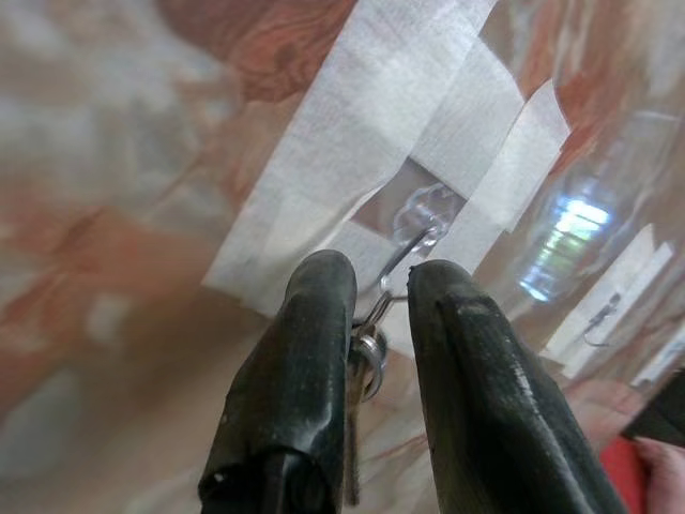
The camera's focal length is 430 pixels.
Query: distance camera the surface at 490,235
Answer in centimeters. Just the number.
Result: 16
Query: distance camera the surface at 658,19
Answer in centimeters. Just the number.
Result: 15
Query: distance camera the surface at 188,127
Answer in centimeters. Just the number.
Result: 9
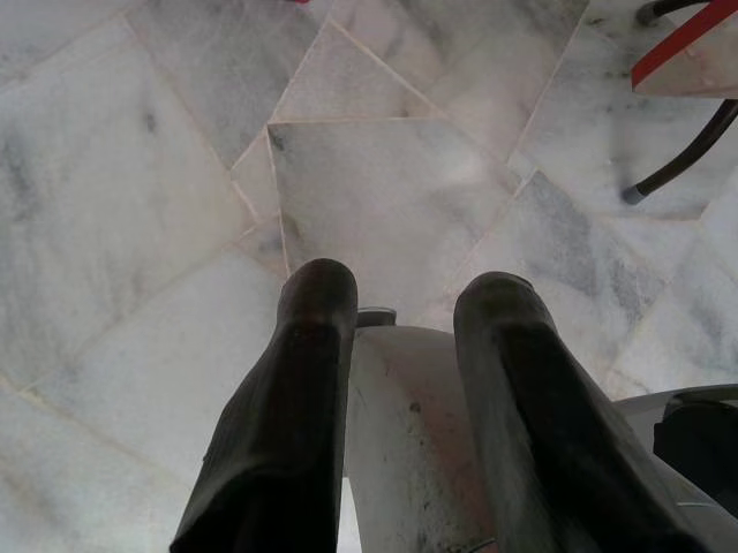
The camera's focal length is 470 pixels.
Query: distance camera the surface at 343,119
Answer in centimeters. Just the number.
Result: 65
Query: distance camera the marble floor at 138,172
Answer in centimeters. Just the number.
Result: 61
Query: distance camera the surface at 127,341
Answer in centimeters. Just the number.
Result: 60
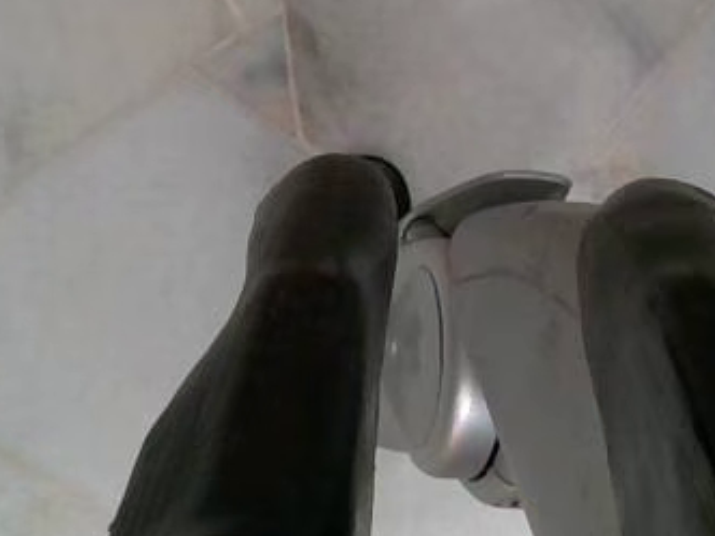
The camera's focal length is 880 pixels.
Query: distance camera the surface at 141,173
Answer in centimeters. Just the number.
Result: 62
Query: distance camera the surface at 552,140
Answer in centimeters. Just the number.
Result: 64
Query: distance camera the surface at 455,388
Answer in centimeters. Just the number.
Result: 27
